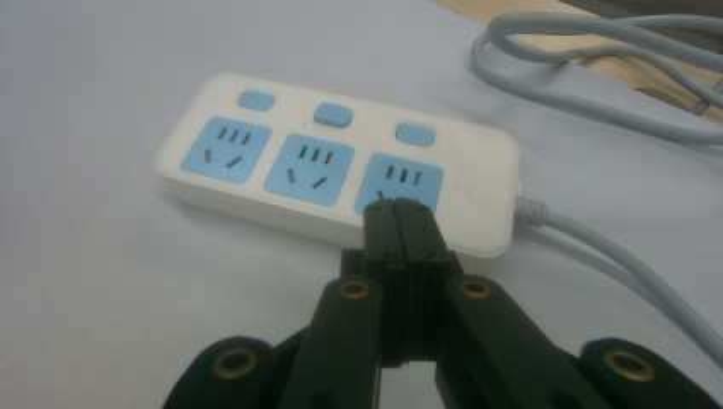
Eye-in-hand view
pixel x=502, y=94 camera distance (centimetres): 23.4
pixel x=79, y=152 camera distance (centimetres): 21.2
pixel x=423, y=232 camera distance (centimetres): 9.3
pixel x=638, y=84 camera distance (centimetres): 26.5
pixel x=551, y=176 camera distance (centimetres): 20.4
